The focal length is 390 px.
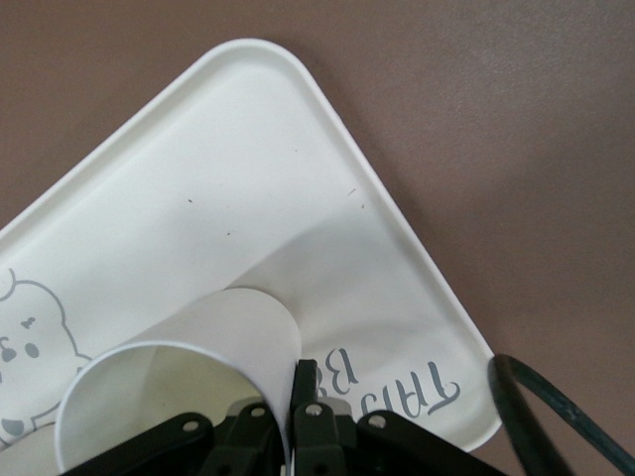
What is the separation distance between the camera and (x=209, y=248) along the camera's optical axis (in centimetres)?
19.4

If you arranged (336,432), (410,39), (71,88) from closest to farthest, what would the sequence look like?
(336,432) < (410,39) < (71,88)

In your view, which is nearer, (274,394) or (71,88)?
(274,394)

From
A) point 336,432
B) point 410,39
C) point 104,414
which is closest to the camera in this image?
point 336,432

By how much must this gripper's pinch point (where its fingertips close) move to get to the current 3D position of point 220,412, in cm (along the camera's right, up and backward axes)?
(-3.8, -2.4, -2.2)

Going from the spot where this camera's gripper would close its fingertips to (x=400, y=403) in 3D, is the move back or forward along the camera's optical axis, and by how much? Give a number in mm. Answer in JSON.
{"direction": "forward", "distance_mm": 31}

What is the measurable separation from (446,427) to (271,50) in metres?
0.20

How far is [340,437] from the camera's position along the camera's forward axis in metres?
0.11

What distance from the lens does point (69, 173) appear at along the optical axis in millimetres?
187

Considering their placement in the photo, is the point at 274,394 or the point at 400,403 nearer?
the point at 274,394

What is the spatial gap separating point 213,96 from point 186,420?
0.14 meters

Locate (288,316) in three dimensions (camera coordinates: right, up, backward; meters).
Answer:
(-0.015, -0.038, -0.188)

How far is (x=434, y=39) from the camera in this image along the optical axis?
165 millimetres

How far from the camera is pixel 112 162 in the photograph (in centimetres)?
19.1

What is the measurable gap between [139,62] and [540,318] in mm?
228

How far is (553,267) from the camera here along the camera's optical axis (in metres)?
0.17

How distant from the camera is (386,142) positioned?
17.5 centimetres

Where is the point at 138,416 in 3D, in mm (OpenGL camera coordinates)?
(-75, -73, -158)

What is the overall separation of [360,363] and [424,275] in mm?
56

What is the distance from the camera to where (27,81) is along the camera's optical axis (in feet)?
0.64

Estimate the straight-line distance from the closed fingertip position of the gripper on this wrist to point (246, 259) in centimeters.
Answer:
6.3

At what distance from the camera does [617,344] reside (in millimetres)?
178

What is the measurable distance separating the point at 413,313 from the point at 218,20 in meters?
0.17

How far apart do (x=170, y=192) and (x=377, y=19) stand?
126 mm

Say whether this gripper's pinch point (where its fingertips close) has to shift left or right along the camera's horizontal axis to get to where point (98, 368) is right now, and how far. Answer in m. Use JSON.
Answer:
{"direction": "left", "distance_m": 0.065}

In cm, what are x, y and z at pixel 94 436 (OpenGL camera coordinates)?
(-8.2, -7.2, -13.8)
